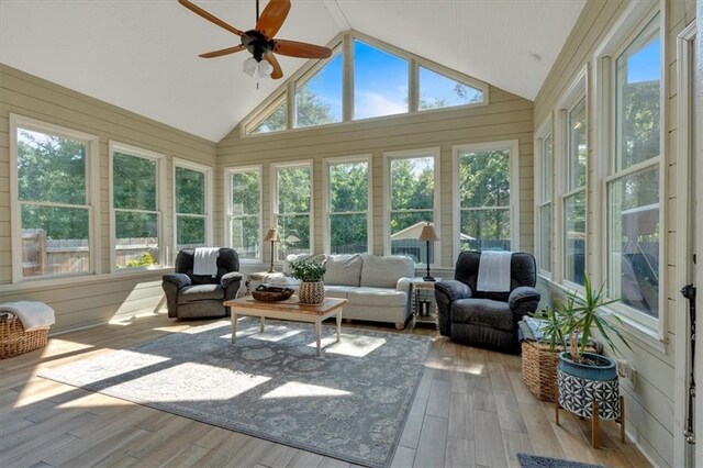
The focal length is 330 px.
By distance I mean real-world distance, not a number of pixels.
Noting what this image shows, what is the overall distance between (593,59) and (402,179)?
3037 millimetres

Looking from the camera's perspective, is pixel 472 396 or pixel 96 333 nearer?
pixel 472 396

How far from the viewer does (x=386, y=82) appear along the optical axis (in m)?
5.46

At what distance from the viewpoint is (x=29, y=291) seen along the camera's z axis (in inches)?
152

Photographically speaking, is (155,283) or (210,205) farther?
(210,205)

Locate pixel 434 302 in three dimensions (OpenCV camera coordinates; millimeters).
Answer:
(1183, 979, 4750)

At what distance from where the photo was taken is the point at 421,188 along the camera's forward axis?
5.28 metres

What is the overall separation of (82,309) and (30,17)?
11.0 feet

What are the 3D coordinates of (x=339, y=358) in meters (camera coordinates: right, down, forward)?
(-0.11, 1.24, 3.31)

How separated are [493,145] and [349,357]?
3.60 meters

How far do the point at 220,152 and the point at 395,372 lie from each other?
5.50 metres

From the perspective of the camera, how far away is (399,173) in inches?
214

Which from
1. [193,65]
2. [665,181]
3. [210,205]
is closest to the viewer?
[665,181]

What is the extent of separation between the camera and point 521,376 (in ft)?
9.55

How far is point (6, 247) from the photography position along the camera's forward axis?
3705mm

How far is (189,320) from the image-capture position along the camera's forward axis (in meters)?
4.82

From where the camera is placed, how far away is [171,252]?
18.6 ft

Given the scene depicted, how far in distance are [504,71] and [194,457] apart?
16.2 feet

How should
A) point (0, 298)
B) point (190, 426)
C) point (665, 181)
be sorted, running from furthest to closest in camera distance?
point (0, 298), point (190, 426), point (665, 181)

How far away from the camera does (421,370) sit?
3041 millimetres

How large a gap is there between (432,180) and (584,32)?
267 centimetres

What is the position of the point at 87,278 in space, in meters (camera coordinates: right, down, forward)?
(-3.51, 0.59, 4.42)

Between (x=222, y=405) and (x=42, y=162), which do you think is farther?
(x=42, y=162)
